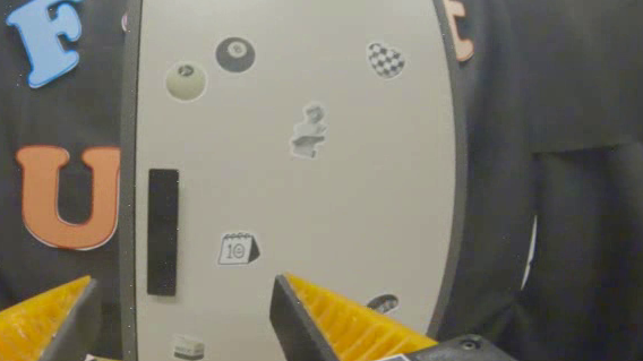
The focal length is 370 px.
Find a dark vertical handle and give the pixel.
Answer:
[163,231]

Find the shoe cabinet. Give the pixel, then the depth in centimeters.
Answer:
(293,179), 37.6 centimeters

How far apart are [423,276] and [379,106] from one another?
22.6cm

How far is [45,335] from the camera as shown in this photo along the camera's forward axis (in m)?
0.082

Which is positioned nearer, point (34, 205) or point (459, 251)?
point (459, 251)

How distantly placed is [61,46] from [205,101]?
0.768 m

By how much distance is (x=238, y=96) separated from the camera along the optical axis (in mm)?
362

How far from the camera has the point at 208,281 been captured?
36.3 centimetres

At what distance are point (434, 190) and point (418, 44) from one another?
18.9cm

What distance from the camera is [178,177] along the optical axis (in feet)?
1.142

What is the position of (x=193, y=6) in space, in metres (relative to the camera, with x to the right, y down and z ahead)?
(-0.131, -0.226, 0.349)

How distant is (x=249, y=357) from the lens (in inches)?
14.89

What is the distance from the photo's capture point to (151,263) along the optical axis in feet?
1.130

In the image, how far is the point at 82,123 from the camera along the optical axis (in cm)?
76.4

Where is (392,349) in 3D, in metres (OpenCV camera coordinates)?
(0.029, 0.061, 0.104)

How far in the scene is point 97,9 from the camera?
0.773m

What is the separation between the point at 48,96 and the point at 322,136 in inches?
32.18

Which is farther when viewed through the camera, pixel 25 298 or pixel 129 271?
pixel 25 298

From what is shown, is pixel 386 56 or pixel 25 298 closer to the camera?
pixel 386 56
